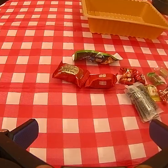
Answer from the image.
**In terms of distance to the camera, which is greater: the green packet at column 96, row 55 or the empty orange tray at column 153, row 16?**
the empty orange tray

**Please compare the surface at column 16, row 83 and the surface at column 120, row 7 and say which is nearer to the camera.**
the surface at column 16, row 83

**How do the surface at column 8, row 58 and the surface at column 93, row 126 compare, which is closer to the camera?**
the surface at column 93, row 126

**The surface at column 98, row 11 further away than the surface at column 76, row 26? Yes or no?**
yes

**Roughly how far is the green packet at column 96, row 55 from the empty orange tray at column 153, row 16 in the actual scene? A rough figure will do. Write numbers in words.**
thirty-two centimetres

